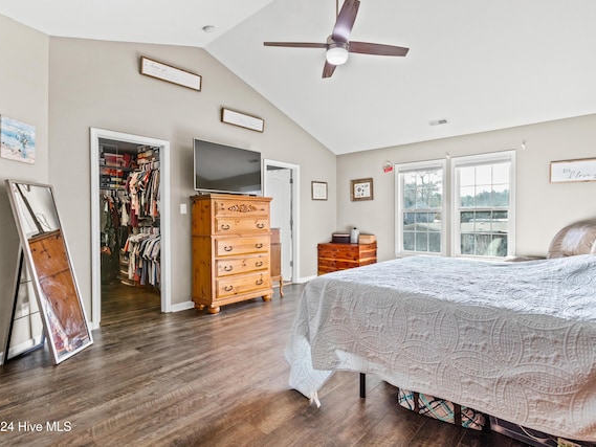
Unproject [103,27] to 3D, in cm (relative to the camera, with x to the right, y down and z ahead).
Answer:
(-180, -182, 313)

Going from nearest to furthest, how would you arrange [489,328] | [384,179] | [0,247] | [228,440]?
1. [489,328]
2. [228,440]
3. [0,247]
4. [384,179]

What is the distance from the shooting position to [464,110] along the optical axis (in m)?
4.16

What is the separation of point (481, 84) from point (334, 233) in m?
3.24

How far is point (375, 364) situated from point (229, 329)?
1.96 metres

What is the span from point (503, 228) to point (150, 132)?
4.66m

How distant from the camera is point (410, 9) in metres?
3.02

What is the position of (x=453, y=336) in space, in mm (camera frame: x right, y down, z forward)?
(699, 509, 1449)

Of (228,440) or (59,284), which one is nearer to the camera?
(228,440)

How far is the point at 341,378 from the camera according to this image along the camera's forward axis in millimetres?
2294

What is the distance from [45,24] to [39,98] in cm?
62

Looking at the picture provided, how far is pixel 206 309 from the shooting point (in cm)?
405

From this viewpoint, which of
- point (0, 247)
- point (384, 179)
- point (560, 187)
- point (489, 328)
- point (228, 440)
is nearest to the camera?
point (489, 328)

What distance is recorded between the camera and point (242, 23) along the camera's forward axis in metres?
3.73

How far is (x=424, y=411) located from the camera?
5.93ft

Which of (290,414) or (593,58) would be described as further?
(593,58)

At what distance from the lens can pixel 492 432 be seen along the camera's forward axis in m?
1.64

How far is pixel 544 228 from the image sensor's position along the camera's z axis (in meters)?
4.00

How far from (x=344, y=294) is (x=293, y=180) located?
3796 mm

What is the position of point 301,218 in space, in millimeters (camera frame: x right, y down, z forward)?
(61, -90, 5584)

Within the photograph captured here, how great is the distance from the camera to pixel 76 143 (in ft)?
10.8

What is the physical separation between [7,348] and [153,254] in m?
2.26
